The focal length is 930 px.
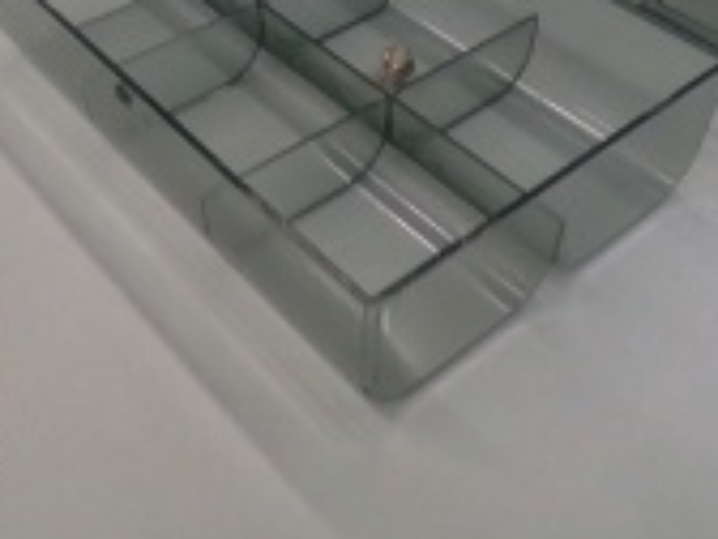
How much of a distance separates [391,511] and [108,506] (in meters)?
0.059

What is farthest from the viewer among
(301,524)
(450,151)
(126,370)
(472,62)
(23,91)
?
(23,91)

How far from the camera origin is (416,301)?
0.187m

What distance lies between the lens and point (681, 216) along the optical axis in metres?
0.258

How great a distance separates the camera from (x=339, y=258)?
242 millimetres

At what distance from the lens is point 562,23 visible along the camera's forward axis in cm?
26.8

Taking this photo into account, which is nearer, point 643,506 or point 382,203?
point 643,506

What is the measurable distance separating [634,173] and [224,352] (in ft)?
0.359

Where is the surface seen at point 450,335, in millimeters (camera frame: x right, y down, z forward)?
(21, 15, 212)

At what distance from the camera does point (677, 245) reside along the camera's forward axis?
251 millimetres

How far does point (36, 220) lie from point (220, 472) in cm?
9.4

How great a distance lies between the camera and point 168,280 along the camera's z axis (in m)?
0.239

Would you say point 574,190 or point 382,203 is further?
point 382,203

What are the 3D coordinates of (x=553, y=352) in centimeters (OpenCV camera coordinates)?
(4.7, 2.0, 22.7)

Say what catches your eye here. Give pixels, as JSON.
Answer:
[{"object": "small brassy bead", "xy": [395, 66]}]

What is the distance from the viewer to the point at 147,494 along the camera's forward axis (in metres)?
0.200

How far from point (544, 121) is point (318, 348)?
0.105 metres

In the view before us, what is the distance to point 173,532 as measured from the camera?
0.639ft
